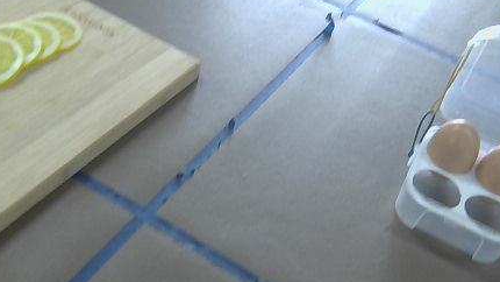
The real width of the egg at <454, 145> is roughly 3.8 cm.
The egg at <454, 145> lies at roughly 43.2 cm from the camera.
